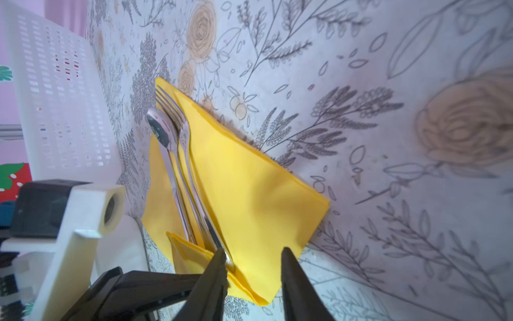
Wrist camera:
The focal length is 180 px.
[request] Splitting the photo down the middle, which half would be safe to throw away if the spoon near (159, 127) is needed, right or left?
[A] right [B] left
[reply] A
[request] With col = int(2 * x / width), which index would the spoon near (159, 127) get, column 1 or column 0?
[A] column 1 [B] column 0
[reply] B
